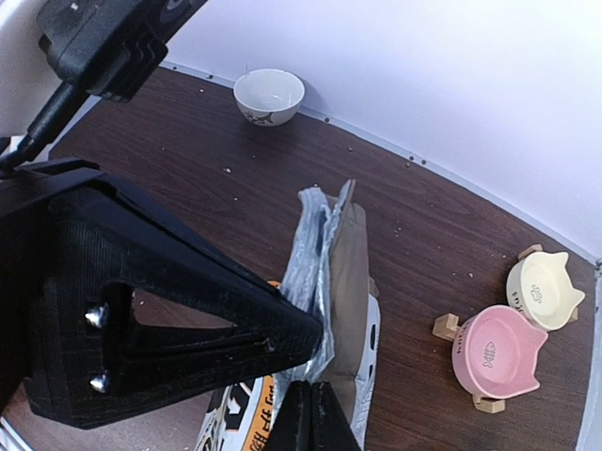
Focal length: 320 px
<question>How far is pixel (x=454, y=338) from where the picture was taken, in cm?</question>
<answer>Pixel (x=454, y=338) sits about 38 centimetres away.</answer>
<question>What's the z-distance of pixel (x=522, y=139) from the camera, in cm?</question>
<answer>Looks like 43 centimetres.</answer>
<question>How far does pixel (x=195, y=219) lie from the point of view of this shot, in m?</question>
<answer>The depth is 0.44 metres.</answer>
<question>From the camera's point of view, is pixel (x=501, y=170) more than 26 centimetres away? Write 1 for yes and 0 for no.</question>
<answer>1</answer>
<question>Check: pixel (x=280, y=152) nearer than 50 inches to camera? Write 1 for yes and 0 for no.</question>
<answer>1</answer>
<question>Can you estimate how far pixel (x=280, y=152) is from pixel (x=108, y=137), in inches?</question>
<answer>That's roughly 13 inches.</answer>
